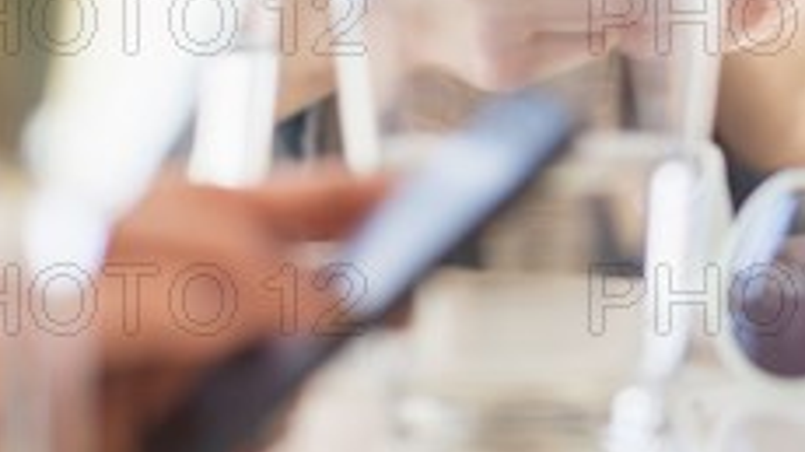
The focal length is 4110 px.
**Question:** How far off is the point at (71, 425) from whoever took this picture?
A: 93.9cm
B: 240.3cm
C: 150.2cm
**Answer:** A

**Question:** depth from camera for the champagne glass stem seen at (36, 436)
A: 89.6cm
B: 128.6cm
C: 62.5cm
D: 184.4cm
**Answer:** A

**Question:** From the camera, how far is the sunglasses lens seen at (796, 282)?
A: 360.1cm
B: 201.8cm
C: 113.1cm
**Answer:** C

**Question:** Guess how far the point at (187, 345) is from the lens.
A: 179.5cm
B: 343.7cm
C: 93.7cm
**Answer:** C

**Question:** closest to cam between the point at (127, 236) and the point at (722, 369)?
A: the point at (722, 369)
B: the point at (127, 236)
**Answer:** B

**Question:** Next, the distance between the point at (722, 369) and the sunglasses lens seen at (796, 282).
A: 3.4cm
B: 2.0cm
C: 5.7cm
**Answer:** A

